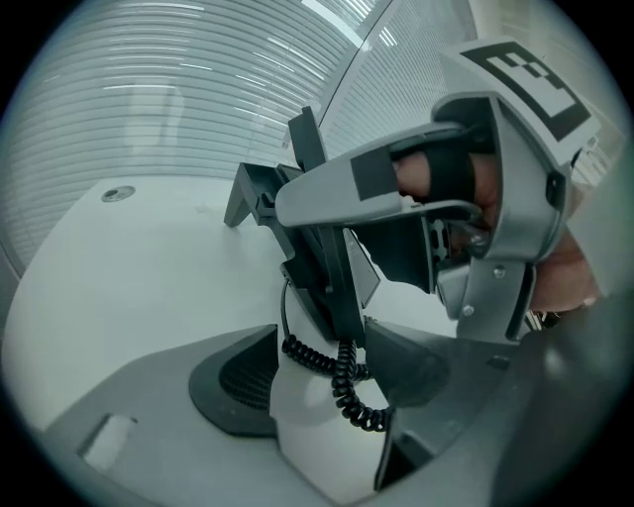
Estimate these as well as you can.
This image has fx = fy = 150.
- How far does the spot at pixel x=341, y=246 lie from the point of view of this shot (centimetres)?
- 11.6 centimetres.
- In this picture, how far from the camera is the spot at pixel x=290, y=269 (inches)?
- 5.2 inches.
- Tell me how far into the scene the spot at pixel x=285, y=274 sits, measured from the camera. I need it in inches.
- 5.2 inches.
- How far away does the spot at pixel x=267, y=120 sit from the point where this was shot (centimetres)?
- 29.3 centimetres.
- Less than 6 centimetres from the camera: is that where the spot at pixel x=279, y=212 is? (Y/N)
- N.
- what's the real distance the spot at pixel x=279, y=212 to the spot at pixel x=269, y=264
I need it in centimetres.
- 8.6 centimetres.
